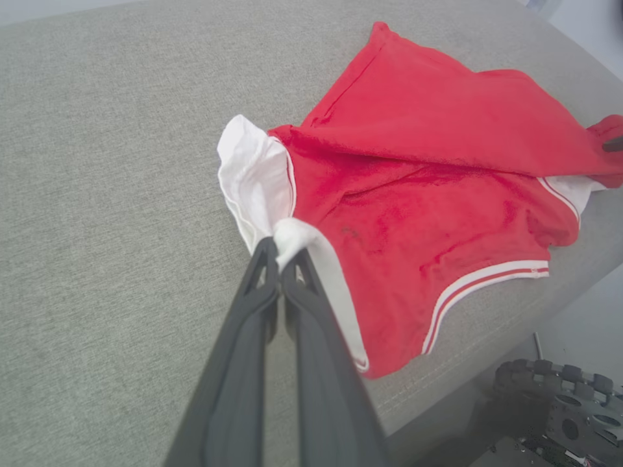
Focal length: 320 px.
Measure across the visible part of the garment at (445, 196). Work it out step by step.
Real size ~ 25.5 cm
Endpoints: (353, 58), (502, 281)
Size in pixels = sqrt((502 - 353)**2 + (281 - 58)**2) = 268 px
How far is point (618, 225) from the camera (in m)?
0.31
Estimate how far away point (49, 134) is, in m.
0.24
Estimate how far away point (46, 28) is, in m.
0.33
